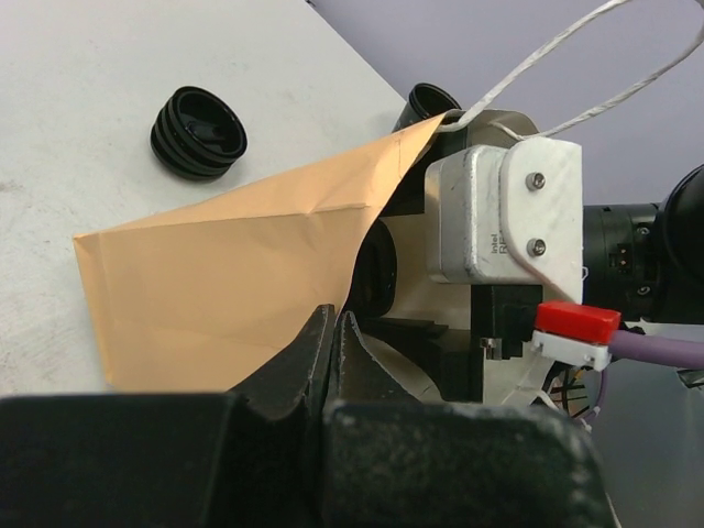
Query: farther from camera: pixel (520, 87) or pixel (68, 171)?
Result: pixel (520, 87)
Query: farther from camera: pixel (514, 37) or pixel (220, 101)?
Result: pixel (514, 37)
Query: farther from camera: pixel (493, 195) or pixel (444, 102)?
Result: pixel (444, 102)
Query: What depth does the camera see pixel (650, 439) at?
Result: 0.605 m
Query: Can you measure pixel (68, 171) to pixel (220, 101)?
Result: 0.172 m
